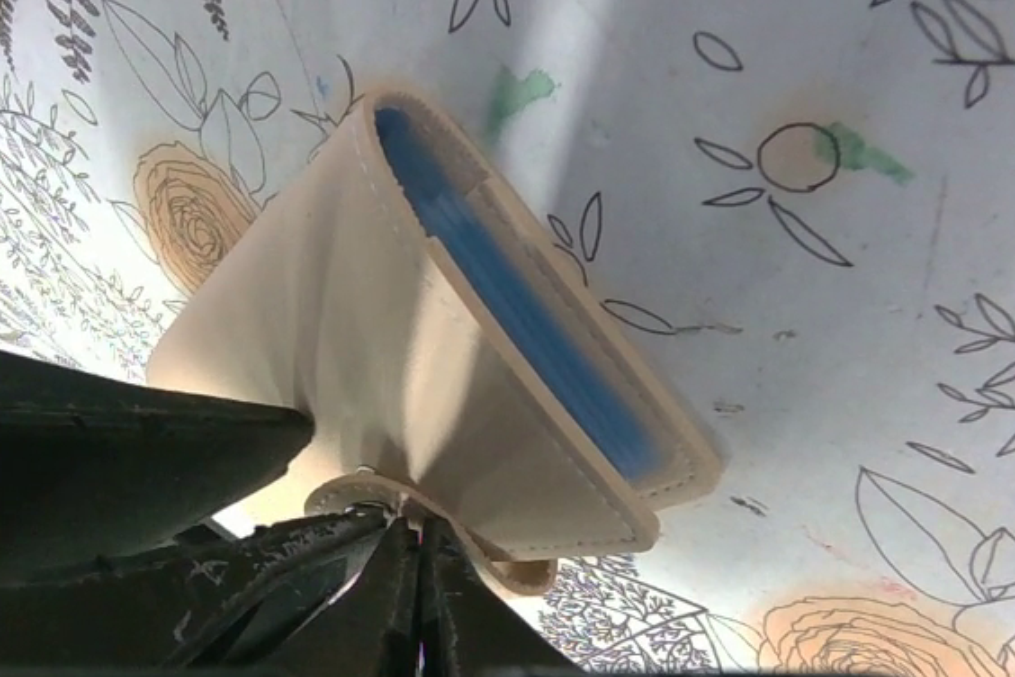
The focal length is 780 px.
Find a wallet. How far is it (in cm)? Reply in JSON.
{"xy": [395, 312], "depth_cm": 11.6}
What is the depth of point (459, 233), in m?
0.111
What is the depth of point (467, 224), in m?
0.111
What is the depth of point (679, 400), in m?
0.115
